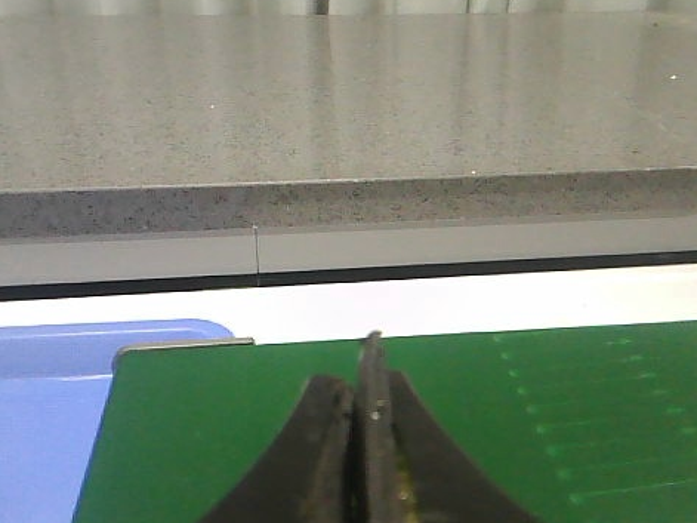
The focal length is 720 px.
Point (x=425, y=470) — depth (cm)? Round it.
8 centimetres
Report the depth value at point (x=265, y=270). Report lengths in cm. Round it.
60 centimetres
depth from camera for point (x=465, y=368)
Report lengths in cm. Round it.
41 centimetres
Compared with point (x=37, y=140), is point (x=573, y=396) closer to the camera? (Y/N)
Y
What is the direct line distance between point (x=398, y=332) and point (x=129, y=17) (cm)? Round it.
79 centimetres
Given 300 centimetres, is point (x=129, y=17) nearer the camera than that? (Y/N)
Y
